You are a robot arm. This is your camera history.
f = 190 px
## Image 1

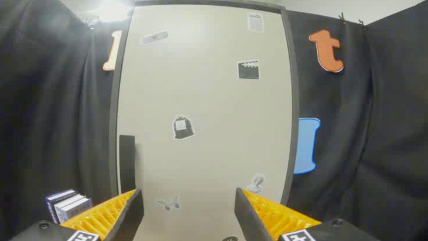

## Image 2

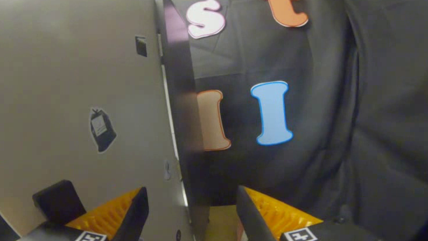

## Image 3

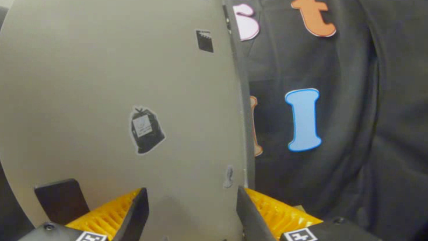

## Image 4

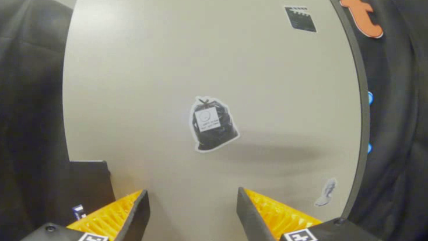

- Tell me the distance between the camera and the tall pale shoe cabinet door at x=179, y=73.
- 5.9 inches
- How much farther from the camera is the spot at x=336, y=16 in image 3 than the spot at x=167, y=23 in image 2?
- 9.9 inches
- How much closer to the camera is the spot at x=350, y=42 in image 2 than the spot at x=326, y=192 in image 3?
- 7.0 inches
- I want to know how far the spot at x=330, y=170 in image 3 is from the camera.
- 29.0 inches
